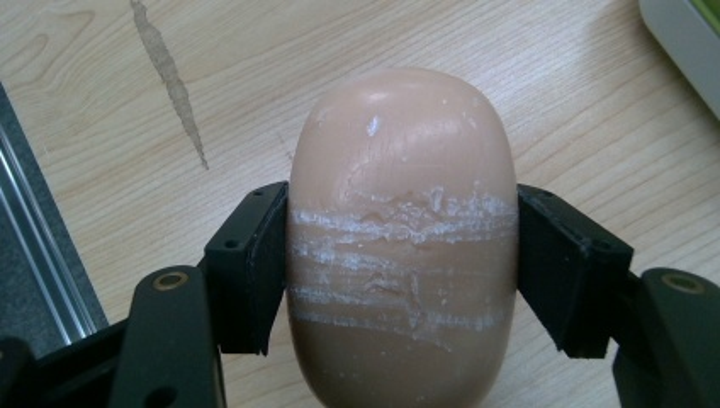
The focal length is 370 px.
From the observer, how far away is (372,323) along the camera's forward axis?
0.073 m

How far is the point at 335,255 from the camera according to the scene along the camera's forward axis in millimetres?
74

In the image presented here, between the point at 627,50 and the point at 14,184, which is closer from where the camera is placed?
the point at 627,50

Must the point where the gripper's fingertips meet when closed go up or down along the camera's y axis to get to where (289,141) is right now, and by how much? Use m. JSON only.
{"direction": "up", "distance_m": 0.034}

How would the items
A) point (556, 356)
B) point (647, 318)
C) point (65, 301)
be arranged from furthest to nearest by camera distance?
point (65, 301), point (556, 356), point (647, 318)

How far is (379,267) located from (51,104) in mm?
189

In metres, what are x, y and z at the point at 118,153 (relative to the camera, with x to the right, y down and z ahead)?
(-0.110, -0.023, 0.167)

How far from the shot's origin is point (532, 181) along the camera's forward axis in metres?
0.148

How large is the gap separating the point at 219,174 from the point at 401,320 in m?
0.119

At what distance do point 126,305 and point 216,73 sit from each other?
110 mm

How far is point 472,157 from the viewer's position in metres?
0.074

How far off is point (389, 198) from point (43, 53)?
20.1cm

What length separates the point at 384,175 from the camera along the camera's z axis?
72 mm

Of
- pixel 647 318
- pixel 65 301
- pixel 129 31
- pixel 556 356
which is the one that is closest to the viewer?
pixel 647 318

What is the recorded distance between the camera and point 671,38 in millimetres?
133

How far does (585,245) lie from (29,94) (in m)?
0.233

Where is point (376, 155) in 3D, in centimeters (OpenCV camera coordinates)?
(0.3, -1.0, 7.2)

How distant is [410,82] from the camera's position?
0.079 m

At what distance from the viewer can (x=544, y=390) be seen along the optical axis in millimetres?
142

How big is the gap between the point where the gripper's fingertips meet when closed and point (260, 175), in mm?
72

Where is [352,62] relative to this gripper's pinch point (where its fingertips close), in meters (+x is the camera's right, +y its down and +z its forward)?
(-0.013, -0.069, 0.045)

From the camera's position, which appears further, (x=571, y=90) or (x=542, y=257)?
(x=571, y=90)

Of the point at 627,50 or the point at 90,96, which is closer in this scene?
the point at 627,50

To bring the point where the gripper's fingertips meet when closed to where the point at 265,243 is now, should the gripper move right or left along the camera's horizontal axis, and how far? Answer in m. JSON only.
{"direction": "left", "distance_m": 0.028}

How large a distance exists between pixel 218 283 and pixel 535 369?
131 millimetres

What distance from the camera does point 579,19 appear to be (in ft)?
0.493

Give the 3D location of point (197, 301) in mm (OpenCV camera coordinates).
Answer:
(-28, 17, 63)
